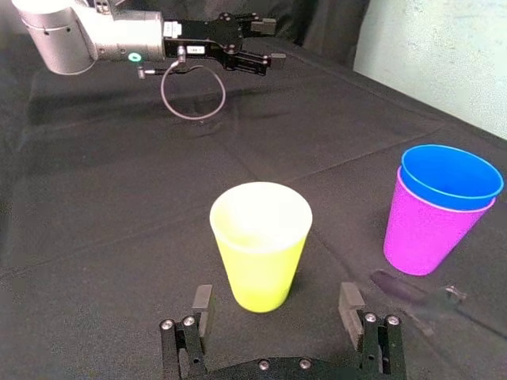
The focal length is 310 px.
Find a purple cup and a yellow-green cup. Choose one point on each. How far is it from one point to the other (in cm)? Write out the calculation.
Purple cup: pixel (425, 229), depth ~ 21.9 cm
Yellow-green cup: pixel (259, 219), depth ~ 22.7 cm
Difference in the image plane ~ 11.7 cm
Depth difference = 22.7 - 21.9 = 0.8 cm
Distance = sqrt(difference in the image plane**2 + depth difference**2) = sqrt(11.7**2 + 0.8**2) = 11.7 cm
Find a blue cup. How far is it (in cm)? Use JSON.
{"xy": [447, 176], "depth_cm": 24.4}
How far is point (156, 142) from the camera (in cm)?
42.1
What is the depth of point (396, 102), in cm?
51.9
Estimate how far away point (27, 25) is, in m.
0.33
